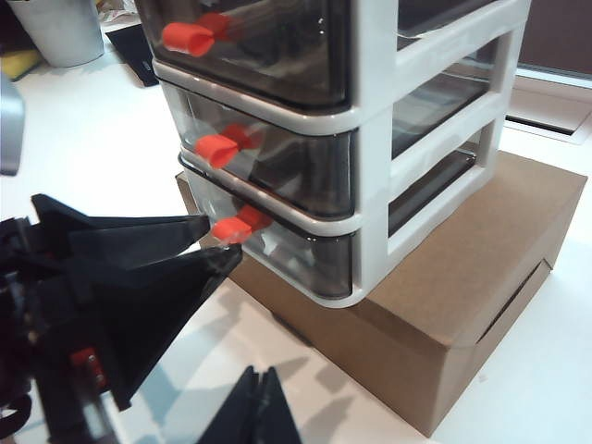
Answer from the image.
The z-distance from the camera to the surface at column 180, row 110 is 228mm.
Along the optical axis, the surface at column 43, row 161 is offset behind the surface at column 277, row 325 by 246mm.
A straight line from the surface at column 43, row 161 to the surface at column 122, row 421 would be 425mm long.
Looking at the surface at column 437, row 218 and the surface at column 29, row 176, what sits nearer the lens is the surface at column 437, row 218.
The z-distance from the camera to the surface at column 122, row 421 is 275mm.
